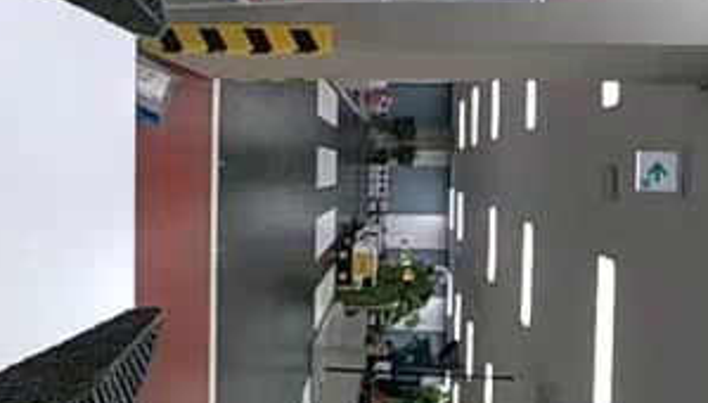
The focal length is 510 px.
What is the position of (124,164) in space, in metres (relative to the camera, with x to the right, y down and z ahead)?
(-0.235, -0.038, 0.530)

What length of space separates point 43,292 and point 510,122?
7.719 meters

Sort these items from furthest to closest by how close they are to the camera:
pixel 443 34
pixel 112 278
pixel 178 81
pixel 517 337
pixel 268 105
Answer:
pixel 517 337 → pixel 268 105 → pixel 178 81 → pixel 443 34 → pixel 112 278

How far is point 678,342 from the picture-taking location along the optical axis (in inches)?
115.74

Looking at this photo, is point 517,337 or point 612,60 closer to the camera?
point 612,60

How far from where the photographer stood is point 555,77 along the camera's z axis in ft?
8.407

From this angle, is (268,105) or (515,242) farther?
(515,242)

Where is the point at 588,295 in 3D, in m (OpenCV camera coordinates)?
(2.021, 0.804, 4.398)

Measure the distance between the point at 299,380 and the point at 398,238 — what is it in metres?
6.628

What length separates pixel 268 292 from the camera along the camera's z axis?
461.1cm

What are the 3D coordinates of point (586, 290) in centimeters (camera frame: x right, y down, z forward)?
(202.1, 77.0, 444.1)

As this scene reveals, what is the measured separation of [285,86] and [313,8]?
3.012 m

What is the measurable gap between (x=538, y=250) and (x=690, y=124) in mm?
3382

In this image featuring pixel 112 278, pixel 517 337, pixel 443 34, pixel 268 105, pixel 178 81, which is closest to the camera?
pixel 112 278

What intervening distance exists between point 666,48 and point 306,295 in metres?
5.054

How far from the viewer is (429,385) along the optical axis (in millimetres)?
13826

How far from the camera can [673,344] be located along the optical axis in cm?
299.9

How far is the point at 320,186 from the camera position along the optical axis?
720.4 cm

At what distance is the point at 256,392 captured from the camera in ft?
14.110

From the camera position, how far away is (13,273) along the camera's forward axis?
396 millimetres

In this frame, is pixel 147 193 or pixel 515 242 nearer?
pixel 147 193

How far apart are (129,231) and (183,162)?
7.583 feet

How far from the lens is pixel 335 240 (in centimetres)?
853.7
